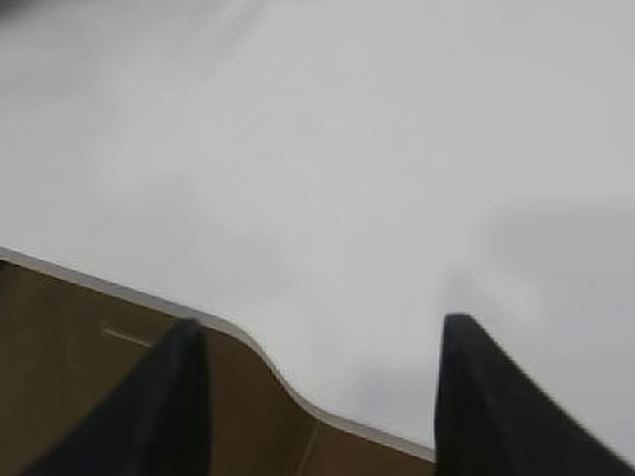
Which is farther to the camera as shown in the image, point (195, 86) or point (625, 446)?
point (195, 86)

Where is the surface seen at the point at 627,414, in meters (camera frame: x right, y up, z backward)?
(0.129, -0.073, -0.346)

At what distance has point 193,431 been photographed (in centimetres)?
10.7

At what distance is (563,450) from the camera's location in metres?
0.084

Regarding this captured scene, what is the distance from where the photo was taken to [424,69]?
453 millimetres

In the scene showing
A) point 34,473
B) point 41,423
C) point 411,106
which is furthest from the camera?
point 41,423

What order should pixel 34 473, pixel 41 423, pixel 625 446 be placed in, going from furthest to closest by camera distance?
pixel 41 423, pixel 625 446, pixel 34 473

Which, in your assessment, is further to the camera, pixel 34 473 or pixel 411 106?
pixel 411 106

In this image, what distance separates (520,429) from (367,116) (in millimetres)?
362

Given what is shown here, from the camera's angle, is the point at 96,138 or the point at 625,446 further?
the point at 96,138

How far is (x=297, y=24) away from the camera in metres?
0.480

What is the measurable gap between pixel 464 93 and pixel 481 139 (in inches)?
1.31

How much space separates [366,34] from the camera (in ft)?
1.547

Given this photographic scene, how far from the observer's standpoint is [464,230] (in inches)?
15.66

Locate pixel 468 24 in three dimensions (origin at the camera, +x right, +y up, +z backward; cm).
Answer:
(8.7, 12.3, -46.9)

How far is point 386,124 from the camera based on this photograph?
0.435m

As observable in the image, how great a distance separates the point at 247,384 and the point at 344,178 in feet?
2.596

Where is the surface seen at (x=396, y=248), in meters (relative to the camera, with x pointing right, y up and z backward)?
(0.038, -0.005, -0.395)

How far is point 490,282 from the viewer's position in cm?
38.3

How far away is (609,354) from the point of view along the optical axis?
360 millimetres

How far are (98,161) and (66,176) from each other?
0.018 m

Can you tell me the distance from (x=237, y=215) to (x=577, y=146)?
0.580ft

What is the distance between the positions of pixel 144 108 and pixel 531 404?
0.392m
